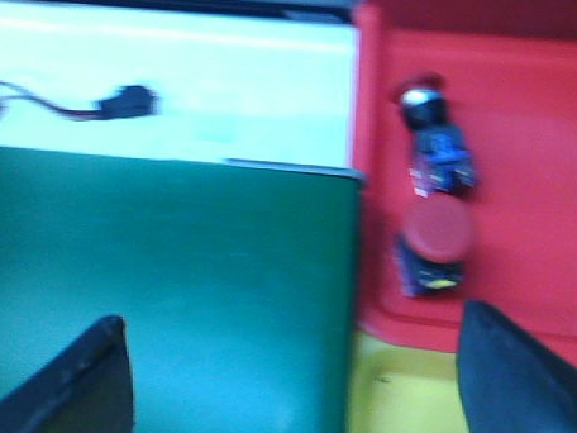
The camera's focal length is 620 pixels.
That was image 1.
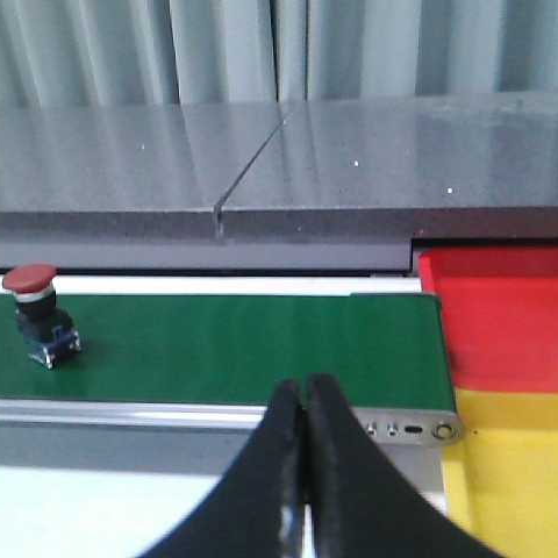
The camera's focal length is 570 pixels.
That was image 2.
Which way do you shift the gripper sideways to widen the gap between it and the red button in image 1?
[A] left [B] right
[A] left
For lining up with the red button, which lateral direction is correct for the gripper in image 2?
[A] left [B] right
[A] left
